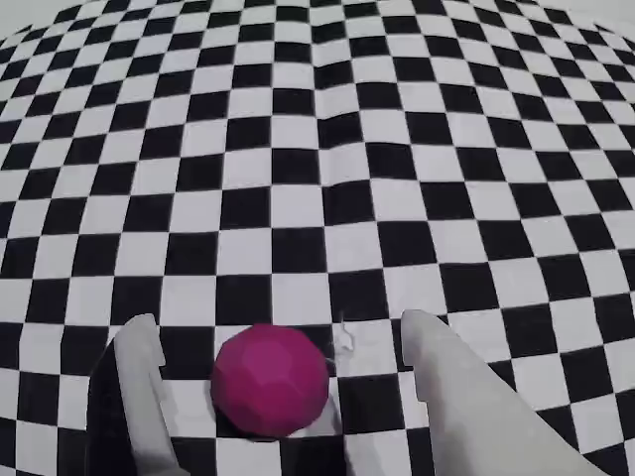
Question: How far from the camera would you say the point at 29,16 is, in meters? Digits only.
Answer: 0.302

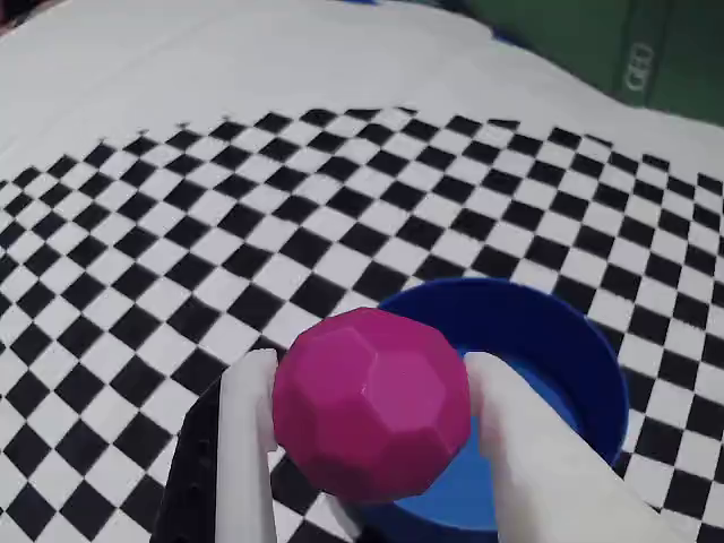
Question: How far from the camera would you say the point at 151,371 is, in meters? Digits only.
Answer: 0.235

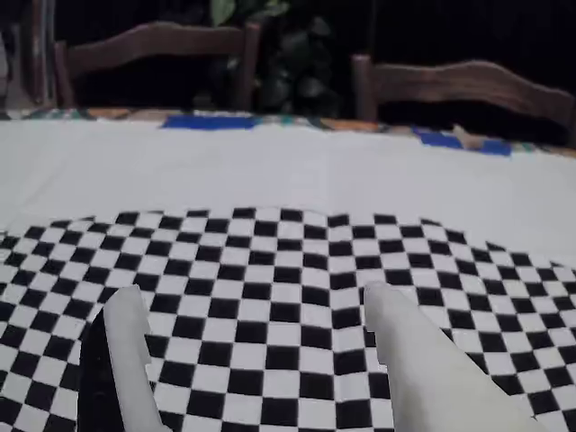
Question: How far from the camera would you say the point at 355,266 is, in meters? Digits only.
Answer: 0.368

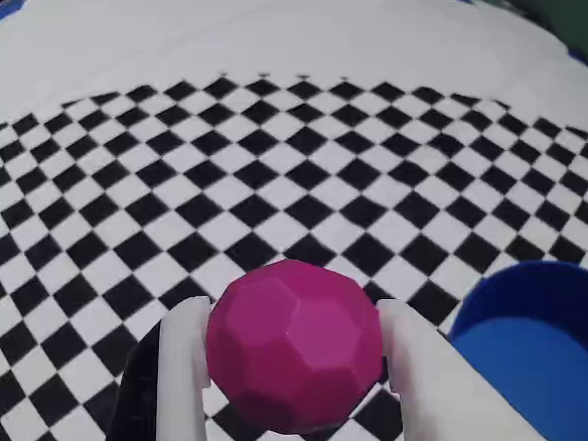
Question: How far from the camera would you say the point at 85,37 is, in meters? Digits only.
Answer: 0.422

